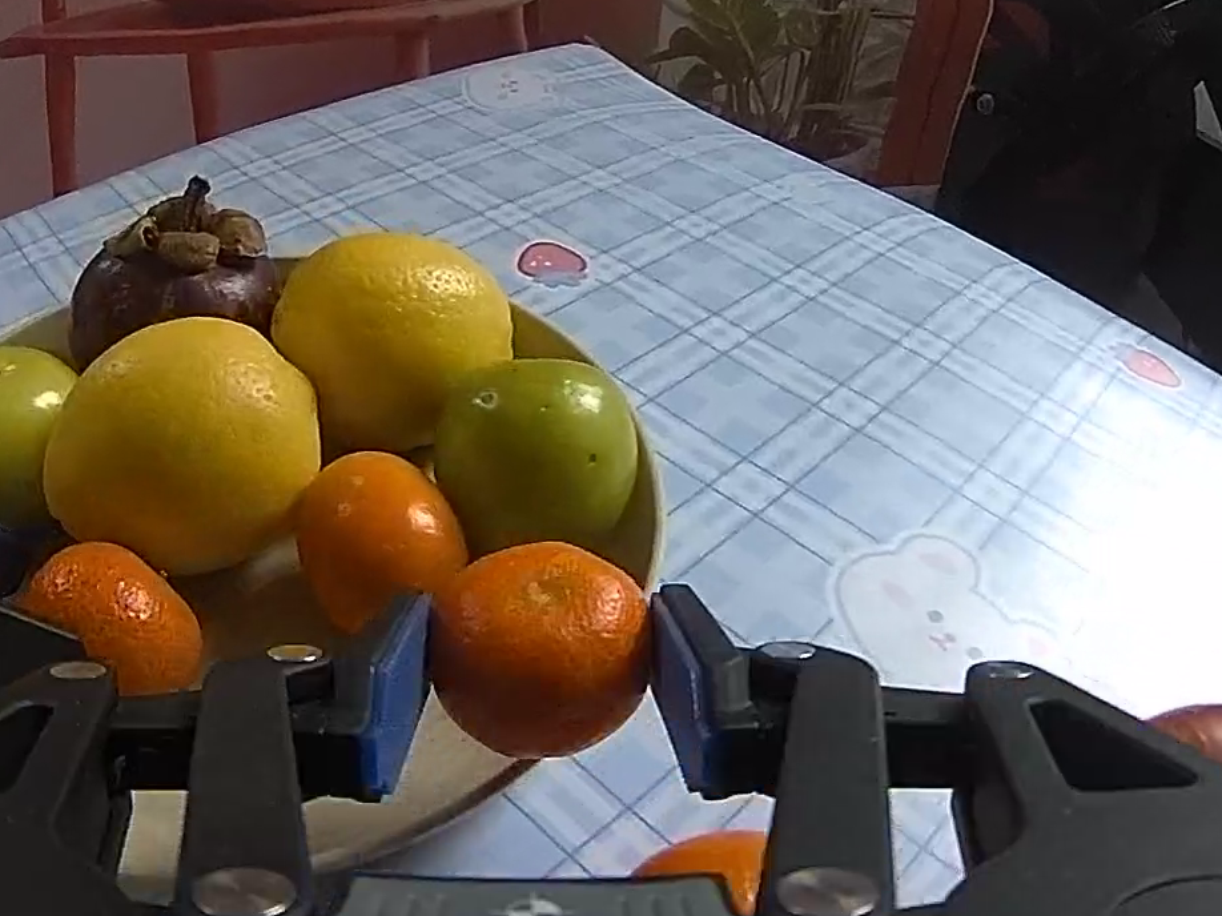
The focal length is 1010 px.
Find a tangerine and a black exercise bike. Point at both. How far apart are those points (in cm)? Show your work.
Tangerine: at (537, 635), depth ≈ 12.7 cm
Black exercise bike: at (1084, 167), depth ≈ 97.1 cm
Difference in the image plane ≈ 66.0 cm
Depth difference = 97.1 − 12.7 = 84.4 cm
Straight-line distance = √(difference in the image plane² + depth difference²) = √(66.0² + 84.4²) = 107.1 cm
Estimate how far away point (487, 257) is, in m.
0.351
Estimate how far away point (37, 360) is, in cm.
22.2
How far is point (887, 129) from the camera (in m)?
1.011
